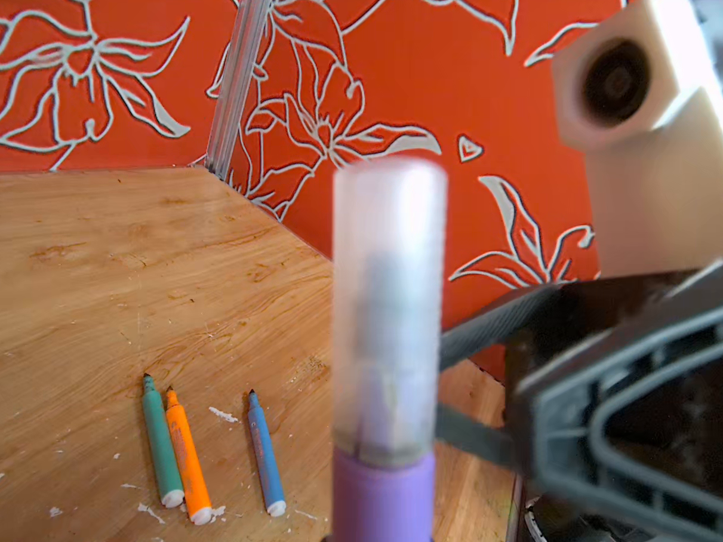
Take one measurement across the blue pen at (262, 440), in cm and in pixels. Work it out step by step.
Actual size ≈ 12.0 cm
Edges: (252, 389), (277, 515)
Size in pixels = √((277 - 252)² + (515 - 389)²) = 128 px
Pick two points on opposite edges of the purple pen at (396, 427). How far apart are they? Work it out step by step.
Actual size ≈ 1.3 cm
Edges: (333, 427), (434, 428)
Size in pixels = √((434 - 333)² + (428 - 427)²) = 101 px
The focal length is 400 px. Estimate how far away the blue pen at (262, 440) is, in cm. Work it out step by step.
Depth = focal length · actual size / size in pixels = 400 · 12.0 / 128 = 37.5 cm
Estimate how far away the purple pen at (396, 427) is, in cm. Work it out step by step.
Depth = focal length · actual size / size in pixels = 400 · 1.3 / 101 = 5.1 cm
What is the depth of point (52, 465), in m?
0.285
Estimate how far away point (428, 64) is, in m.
0.628
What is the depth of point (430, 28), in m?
0.612
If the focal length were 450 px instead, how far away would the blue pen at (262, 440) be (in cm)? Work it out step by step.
Depth = focal length · actual size / size in pixels = 450 · 12.0 / 128 = 42.2 cm
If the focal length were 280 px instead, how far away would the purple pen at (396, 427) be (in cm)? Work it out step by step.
Depth = focal length · actual size / size in pixels = 280 · 1.3 / 101 = 3.6 cm
